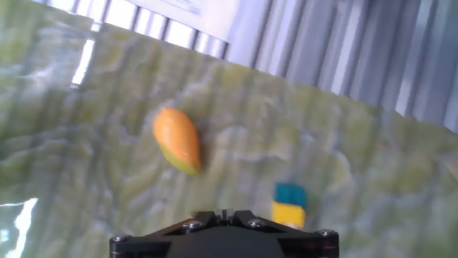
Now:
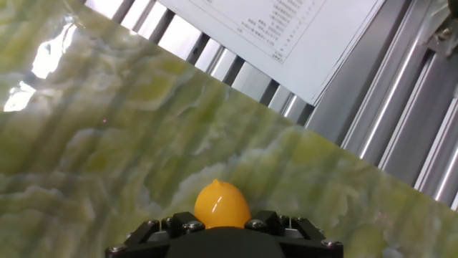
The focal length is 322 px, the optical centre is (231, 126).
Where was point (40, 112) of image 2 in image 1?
[39, 88]
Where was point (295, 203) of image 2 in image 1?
[230, 116]
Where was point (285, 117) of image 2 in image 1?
[210, 55]
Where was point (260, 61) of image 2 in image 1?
[182, 17]
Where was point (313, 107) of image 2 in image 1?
[229, 43]
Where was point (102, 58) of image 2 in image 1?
[70, 41]
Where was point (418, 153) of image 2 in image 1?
[315, 60]
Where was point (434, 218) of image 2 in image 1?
[333, 105]
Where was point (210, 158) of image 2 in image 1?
[162, 97]
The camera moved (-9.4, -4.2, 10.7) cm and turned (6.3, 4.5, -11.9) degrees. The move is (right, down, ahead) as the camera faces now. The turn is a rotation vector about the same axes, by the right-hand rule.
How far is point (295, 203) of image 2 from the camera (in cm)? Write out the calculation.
Match in image 1: (230, 116)
Lens distortion: small
With the camera's turn undone = (230, 116) rotated by (-6.3, -4.5, 11.9) degrees = (203, 149)
Disparity in x = 203 − 295 = -92 px
Pixels from centre = 203 − 231 = -28 px
Depth = (focal length × move right − pixels from centre × move ahead) / disparity = (322 × (-9.4) − (-28) × 10.7) / (-92) = (-3026.8 − (-299.6)) / (-92) = -2727.2 / (-92) = 29.6 cm
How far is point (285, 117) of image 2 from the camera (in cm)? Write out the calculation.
Match in image 1: (210, 55)
Lens distortion: small
With the camera's turn undone = (210, 55) rotated by (-6.3, -4.5, 11.9) degrees = (197, 85)
Disparity in x = 197 − 285 = -88 px
Pixels from centre = 197 − 231 = -34 px
Depth = (focal length × move right − pixels from centre × move ahead) / disparity = (322 × (-9.4) − (-34) × 10.7) / (-88) = (-3026.8 − (-363.8)) / (-88) = -2663 / (-88) = 30.3 cm
